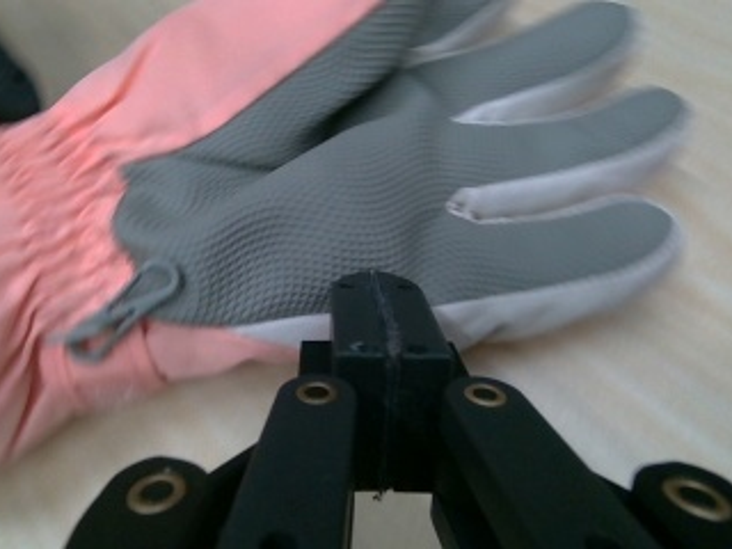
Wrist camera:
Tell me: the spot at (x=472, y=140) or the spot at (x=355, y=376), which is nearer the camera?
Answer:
the spot at (x=355, y=376)
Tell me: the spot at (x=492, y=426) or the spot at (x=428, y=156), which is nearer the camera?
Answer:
the spot at (x=492, y=426)
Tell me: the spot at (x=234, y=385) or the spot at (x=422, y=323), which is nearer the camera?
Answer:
the spot at (x=422, y=323)
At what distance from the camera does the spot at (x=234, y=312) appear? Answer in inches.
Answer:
3.8 inches
